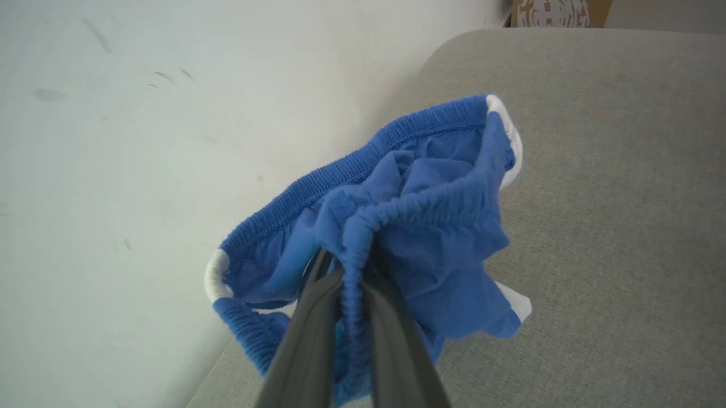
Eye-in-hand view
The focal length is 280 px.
In camera coordinates, the spot at (50,109) has a depth of twenty centimetres.
In camera coordinates, the spot at (395,22) has a depth of forty-nine centimetres.
In camera coordinates, the spot at (179,224) has a depth of thirty-two centimetres.
In camera coordinates, the spot at (185,100) has a depth of twenty-eight centimetres.
In camera coordinates, the spot at (622,190) has a depth of twenty-five centimetres.
In camera coordinates, the spot at (582,322) has a depth of twenty-one centimetres.
The spot at (170,148) appears at a camera distance of twenty-nine centimetres.
